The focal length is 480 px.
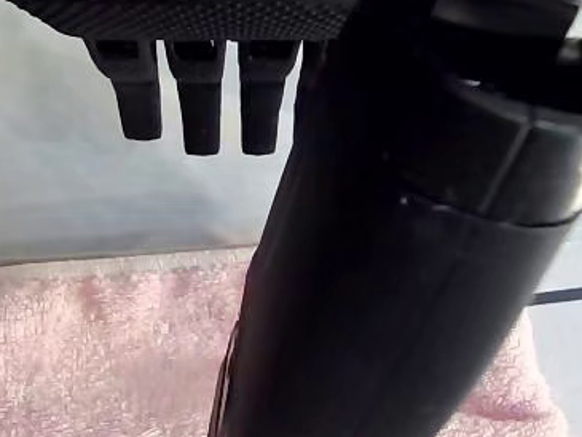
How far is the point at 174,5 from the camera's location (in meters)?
0.06

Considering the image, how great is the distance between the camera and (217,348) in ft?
0.58

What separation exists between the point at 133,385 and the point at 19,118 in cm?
14.4

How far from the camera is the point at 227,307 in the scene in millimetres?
180

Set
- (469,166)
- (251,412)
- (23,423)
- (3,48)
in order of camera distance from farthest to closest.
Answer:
(3,48) > (23,423) > (251,412) > (469,166)

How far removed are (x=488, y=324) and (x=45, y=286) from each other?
159 millimetres

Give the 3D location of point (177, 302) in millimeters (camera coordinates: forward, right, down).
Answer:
(179, -42, 31)

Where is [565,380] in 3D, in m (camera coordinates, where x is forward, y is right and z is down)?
(0.239, 0.129, 0.076)

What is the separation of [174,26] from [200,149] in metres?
0.10

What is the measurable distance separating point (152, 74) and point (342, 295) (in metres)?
0.10

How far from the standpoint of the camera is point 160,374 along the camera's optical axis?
0.569 ft

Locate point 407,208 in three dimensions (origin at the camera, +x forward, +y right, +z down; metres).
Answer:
(0.043, 0.010, -0.001)

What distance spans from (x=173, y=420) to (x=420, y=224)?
153mm

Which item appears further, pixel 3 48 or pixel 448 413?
pixel 3 48

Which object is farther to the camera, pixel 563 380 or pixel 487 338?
pixel 563 380

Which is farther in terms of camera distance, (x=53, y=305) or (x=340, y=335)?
(x=53, y=305)

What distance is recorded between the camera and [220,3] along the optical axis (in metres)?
0.06

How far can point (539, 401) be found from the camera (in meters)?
0.18

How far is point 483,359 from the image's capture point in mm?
55

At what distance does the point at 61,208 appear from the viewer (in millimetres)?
226

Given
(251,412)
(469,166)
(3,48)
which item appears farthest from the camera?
(3,48)

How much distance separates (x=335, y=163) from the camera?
1.84 inches

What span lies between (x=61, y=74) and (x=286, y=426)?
0.23 meters
